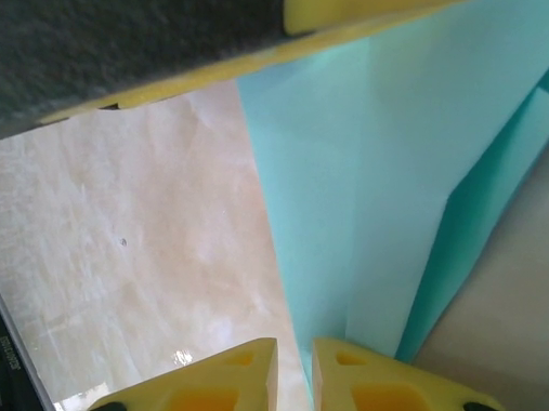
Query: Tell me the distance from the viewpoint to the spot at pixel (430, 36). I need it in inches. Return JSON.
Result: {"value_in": 2.8}
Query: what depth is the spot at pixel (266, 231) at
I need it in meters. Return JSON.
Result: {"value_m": 0.112}
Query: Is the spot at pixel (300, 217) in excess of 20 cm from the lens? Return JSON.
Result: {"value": false}
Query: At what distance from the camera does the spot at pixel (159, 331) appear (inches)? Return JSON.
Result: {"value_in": 6.4}
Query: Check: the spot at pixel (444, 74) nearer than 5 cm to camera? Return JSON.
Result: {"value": false}
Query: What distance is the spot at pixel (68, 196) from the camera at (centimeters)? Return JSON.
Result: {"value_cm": 22.1}
